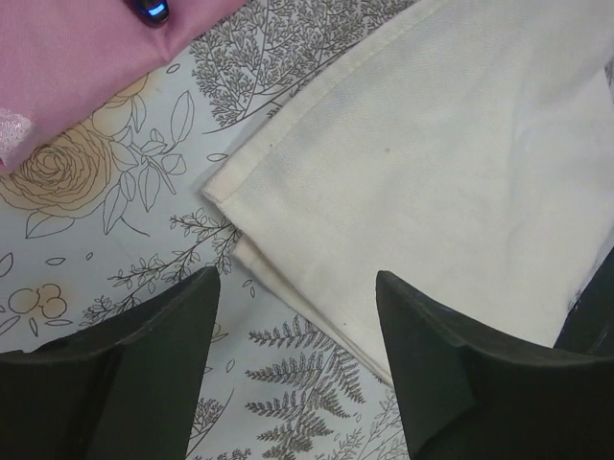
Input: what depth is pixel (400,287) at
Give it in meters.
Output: Around 0.120 m.
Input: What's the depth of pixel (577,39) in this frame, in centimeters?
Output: Around 26.4 cm.
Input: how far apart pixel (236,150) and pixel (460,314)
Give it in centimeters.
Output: Around 11.0 cm.
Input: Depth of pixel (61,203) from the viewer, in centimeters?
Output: Around 13.4 cm.
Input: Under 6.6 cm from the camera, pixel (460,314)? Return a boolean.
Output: False
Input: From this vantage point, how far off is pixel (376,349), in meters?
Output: Around 0.219 m.
